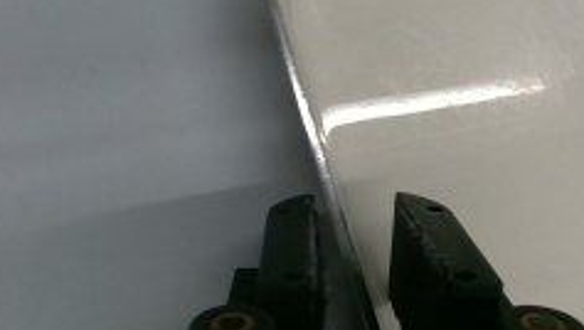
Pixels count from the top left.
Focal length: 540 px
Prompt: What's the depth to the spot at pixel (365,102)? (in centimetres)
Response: 11 cm.

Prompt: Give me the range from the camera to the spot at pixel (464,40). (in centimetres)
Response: 12 cm.

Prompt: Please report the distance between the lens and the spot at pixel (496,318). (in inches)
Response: 3 in.

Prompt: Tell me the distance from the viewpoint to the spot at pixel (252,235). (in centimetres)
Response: 12 cm.

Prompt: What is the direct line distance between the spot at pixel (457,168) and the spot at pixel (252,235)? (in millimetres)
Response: 46 mm.

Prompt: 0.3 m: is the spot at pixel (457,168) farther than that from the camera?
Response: No.

